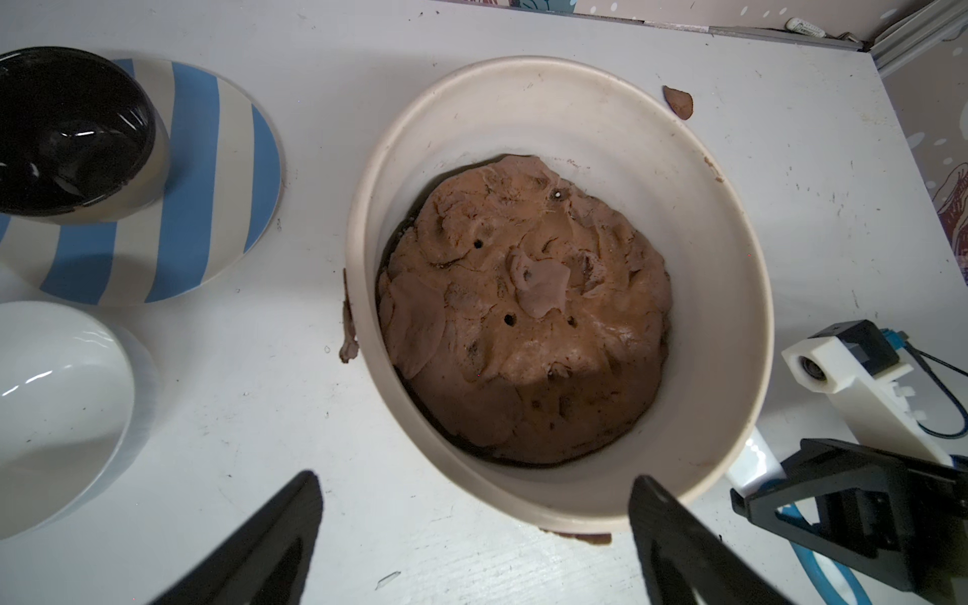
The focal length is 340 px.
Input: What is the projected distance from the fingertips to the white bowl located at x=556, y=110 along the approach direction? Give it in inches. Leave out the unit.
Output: 6.3
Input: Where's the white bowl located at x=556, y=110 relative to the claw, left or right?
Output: right
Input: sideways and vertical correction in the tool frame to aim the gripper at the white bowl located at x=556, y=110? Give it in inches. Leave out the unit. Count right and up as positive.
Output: (1.8, 3.5)
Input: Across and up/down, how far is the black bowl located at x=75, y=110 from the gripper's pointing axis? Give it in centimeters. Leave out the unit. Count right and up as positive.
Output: (-28.6, 9.0)
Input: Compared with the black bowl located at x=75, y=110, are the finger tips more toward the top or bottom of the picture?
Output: bottom
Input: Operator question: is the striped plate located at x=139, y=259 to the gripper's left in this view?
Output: yes
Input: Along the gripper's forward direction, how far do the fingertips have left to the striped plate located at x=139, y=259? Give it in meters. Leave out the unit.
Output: 0.182
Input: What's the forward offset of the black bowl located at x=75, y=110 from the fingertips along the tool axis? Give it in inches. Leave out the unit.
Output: 8.2
